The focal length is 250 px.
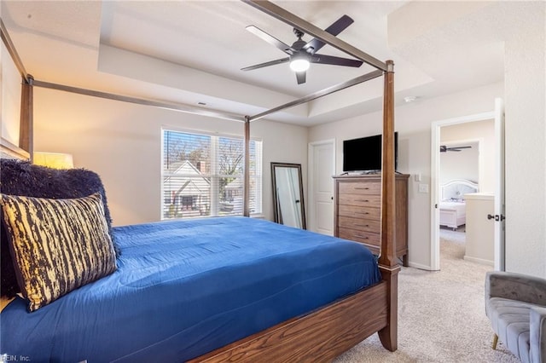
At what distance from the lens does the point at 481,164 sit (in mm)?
6012

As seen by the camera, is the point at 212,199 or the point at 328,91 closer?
the point at 328,91

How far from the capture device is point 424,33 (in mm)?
2008

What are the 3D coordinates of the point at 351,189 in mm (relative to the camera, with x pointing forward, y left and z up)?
(3887, -1226, -127)

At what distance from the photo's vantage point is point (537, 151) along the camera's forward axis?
6.26 feet

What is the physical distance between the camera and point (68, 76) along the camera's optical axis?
2.72m

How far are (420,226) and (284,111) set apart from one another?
2.76m

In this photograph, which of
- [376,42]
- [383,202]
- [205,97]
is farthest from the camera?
[205,97]

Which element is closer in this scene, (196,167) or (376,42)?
(376,42)

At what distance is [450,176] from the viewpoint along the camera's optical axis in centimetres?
752

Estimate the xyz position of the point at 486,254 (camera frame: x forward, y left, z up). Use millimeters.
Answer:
(3730, -3220, -1099)

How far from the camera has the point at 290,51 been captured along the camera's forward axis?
7.11ft

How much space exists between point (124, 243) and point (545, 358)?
7.85 feet

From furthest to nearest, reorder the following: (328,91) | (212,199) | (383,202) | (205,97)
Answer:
1. (212,199)
2. (205,97)
3. (328,91)
4. (383,202)

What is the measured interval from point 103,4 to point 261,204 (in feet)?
11.5

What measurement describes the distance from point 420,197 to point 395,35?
7.84 feet

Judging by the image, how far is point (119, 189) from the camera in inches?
131

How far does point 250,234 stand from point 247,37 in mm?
1976

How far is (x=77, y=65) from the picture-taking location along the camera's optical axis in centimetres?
248

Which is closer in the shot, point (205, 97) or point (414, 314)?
point (414, 314)

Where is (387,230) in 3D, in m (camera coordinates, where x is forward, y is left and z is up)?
(1.74, -0.81, -0.34)

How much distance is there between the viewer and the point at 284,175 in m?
5.05

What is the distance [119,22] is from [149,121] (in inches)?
57.6
